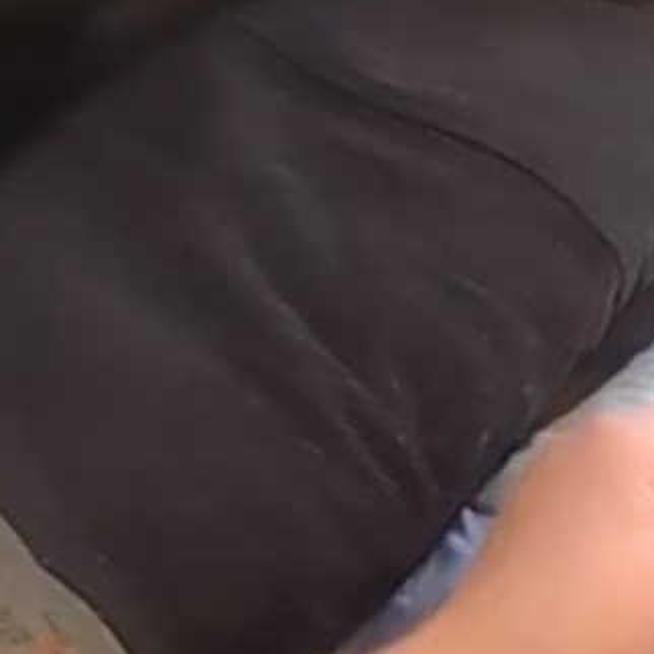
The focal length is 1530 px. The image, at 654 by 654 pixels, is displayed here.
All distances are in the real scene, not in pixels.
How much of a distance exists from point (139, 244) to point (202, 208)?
0.084 ft

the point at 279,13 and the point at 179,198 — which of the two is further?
the point at 279,13

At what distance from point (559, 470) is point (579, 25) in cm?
21.8

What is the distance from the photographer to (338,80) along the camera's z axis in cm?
56.7

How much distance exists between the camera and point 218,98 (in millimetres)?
566

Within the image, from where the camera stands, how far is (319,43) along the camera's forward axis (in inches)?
22.92

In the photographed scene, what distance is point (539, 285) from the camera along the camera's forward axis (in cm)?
52.5

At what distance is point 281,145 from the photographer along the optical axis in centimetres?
55.5

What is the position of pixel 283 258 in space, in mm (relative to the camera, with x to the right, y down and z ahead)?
(-15, -24, 530)

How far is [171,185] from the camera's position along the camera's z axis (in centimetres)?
54.8

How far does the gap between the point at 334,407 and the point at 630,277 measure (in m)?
0.133

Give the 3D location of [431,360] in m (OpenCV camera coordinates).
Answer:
(0.035, 0.011, 0.515)

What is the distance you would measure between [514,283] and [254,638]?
146 mm

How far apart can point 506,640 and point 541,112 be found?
222 millimetres

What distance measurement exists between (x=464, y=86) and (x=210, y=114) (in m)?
0.095

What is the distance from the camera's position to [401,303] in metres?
0.520

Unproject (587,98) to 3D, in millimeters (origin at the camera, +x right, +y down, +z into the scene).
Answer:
(96, -84, 555)

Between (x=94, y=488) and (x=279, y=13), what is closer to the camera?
(x=94, y=488)

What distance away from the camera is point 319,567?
48.8 cm

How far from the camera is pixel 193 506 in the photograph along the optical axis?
1.611 feet
